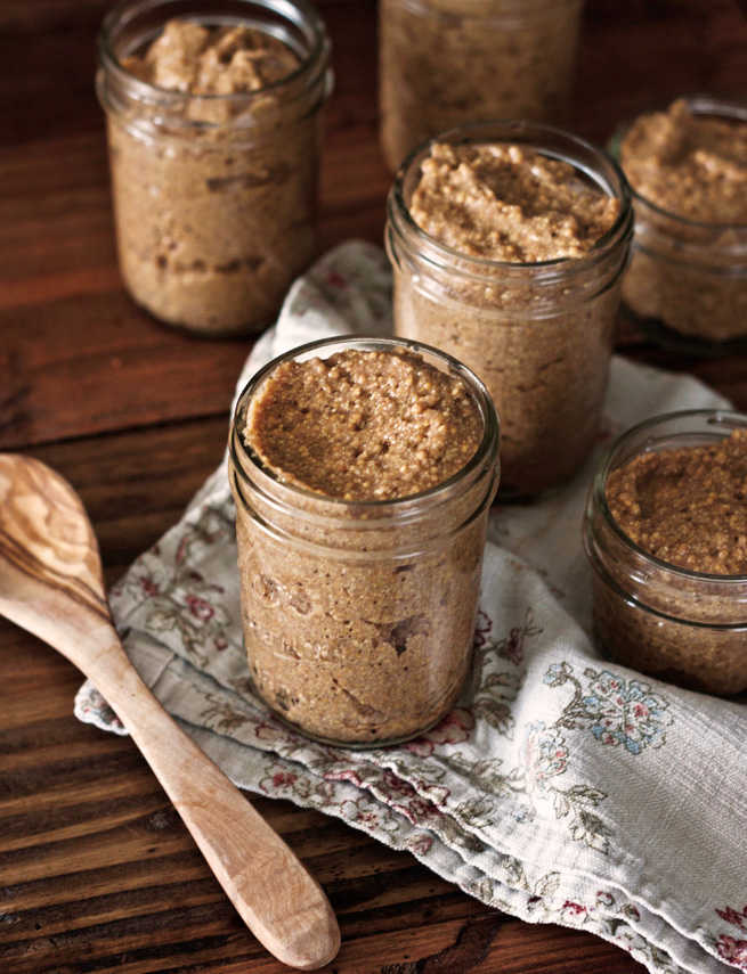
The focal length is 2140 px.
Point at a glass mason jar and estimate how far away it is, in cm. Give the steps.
Location: (359, 581)
Endpoints: (349, 745), (373, 338)
Apparent size = sqrt((373 - 349)**2 + (745 - 338)**2) = 408 px
Real size ~ 10.9 cm
Distance from the camera = focal length * real size / apparent size = 2140 * 10.9 / 408 = 57.2 cm
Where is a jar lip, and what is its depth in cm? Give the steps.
Location: (371, 344)
Endpoints: (232, 422), (498, 424)
Apparent size = sqrt((498 - 232)**2 + (424 - 422)**2) = 266 px
Real size ~ 7.2 cm
Distance from the camera = focal length * real size / apparent size = 2140 * 7.2 / 266 = 57.9 cm
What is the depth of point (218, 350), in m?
0.743
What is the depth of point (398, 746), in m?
0.610
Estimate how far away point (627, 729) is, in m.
0.590
